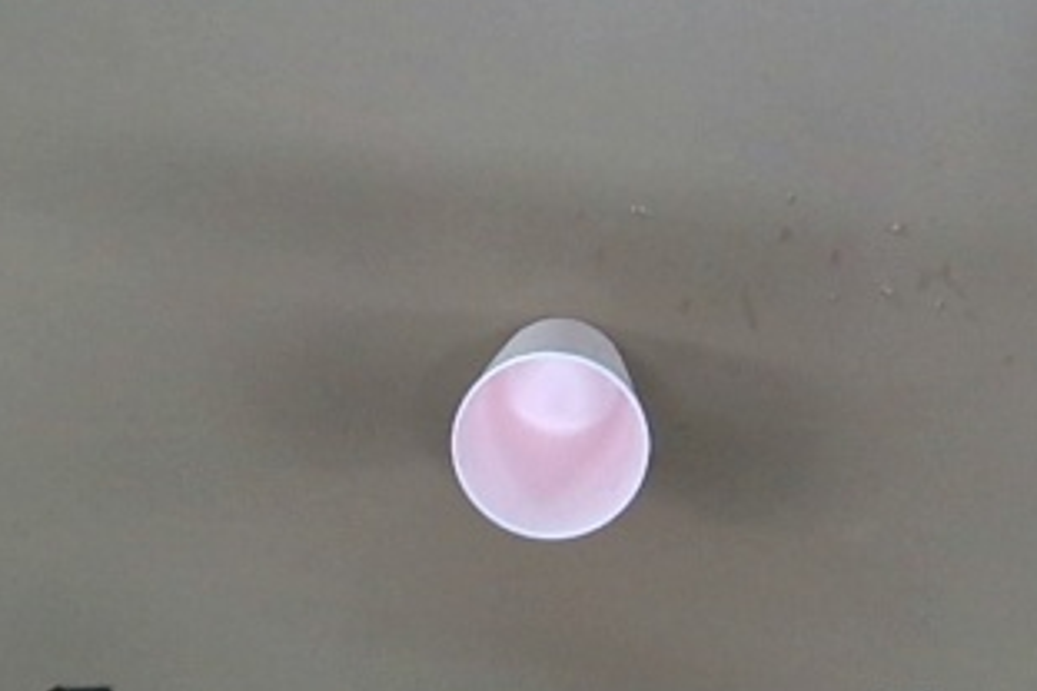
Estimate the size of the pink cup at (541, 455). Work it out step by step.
Actual span ≈ 8.3 cm
Edge pixels: (490, 520), (621, 356)
Span in pixels = √((621 − 490)² + (520 − 356)²) = 210 px
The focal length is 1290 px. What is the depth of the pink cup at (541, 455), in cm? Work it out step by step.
Depth = focal length × actual span ÷ span in pixels = 1290 × 8.3 ÷ 210 = 51.0 cm
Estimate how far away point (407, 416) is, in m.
0.583
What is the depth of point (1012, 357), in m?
0.569
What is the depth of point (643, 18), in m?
0.538
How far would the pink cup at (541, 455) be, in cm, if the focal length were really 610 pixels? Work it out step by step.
Depth = focal length × actual span ÷ span in pixels = 610 × 8.3 ÷ 210 = 24.1 cm
